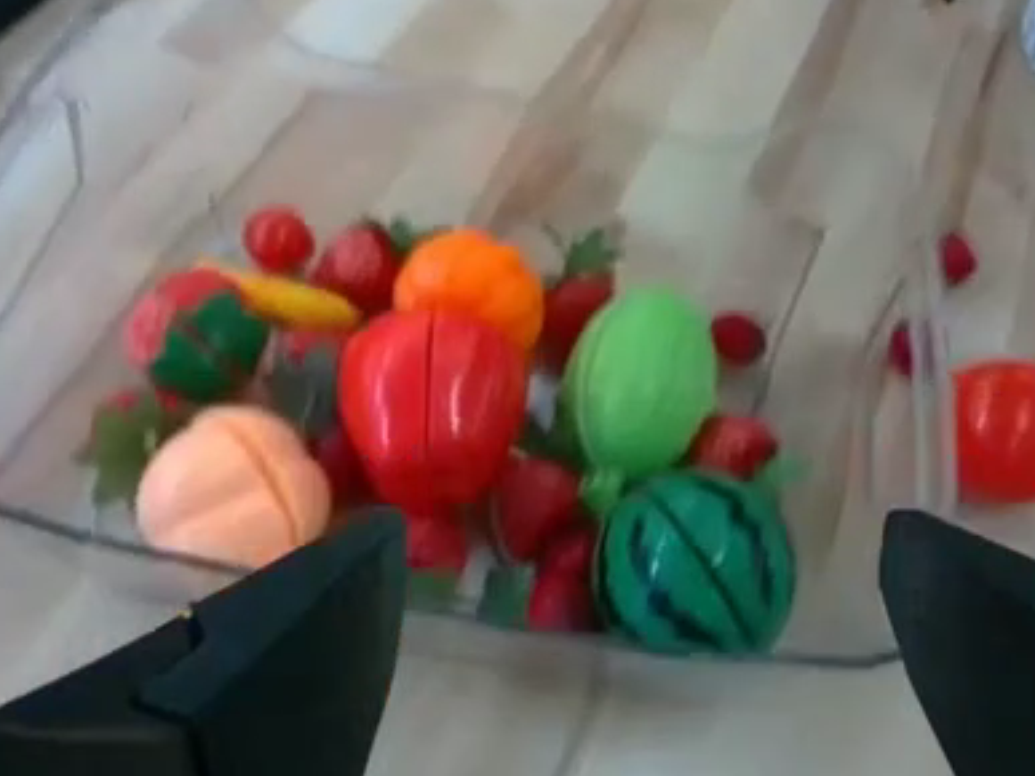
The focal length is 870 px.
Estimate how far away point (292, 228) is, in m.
0.318
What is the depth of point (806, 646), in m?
0.293
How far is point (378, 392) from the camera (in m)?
0.250
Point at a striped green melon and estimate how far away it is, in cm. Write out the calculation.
Pixel: (696, 549)
Edges: (595, 561), (792, 561)
Apparent span = 792 - 595 = 197 px
Physical span ≈ 5.6 cm
Depth = focal length × physical span / apparent span = 870 × 5.6 / 197 = 24.7 cm
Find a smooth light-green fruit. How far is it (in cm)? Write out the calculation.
Pixel: (643, 367)
Edges: (594, 468), (688, 299)
Apparent span = √((688 - 594)² + (468 - 299)²) = 193 px
Physical span ≈ 6.8 cm
Depth = focal length × physical span / apparent span = 870 × 6.8 / 193 = 30.7 cm
